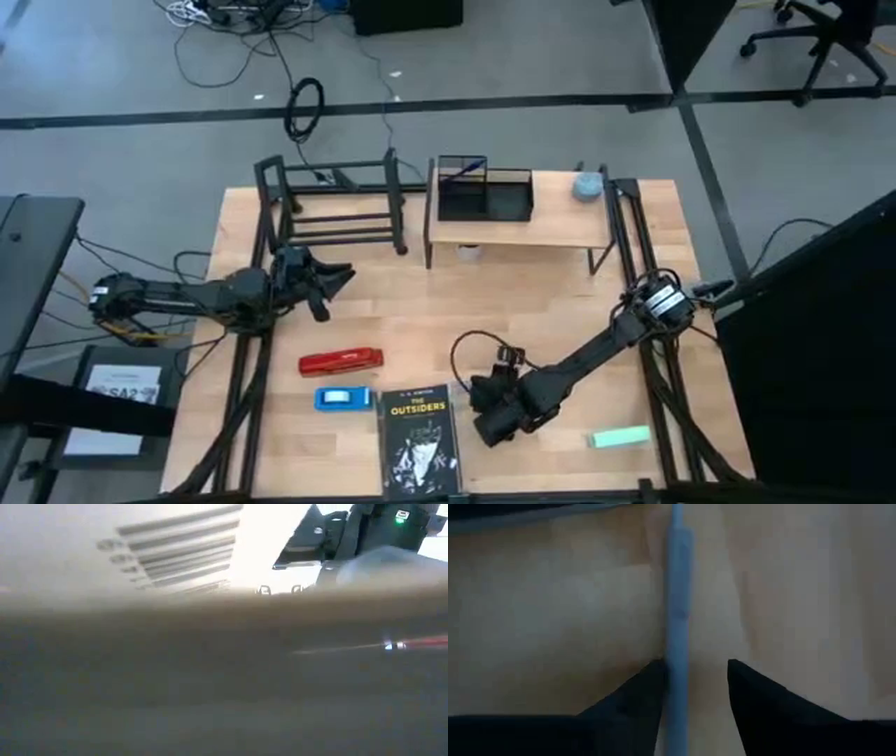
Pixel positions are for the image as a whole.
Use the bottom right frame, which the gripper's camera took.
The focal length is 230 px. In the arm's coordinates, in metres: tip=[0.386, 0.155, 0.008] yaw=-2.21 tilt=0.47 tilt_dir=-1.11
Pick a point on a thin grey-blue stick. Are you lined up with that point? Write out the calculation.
Thin grey-blue stick: at (677, 595)
Where the gripper would land: (691, 668)
Error right in the image ~ -0.007 m
Error up in the image ~ 0.037 m
Image right, in the arm's axes = (cos(yaw), sin(yaw)) = (cos(-2.21), sin(-2.21)) = (-0.597, -0.803)
Image up, in the arm's axes = (-sin(yaw), cos(yaw)) = (0.803, -0.597)
Move = error right * image right + error up * image up = -0.007 * (-0.597, -0.803) + 0.037 * (0.803, -0.597) = (0.034, -0.016) m
New position = tip + move = (0.386, 0.155) + (0.034, -0.016) = (0.420, 0.139) m
Distance to move = sqrt(0.034**2 + (-0.016)**2) = 0.038 m
Lined up (within 0.02 m)? 0.038 >= 0.02, so no
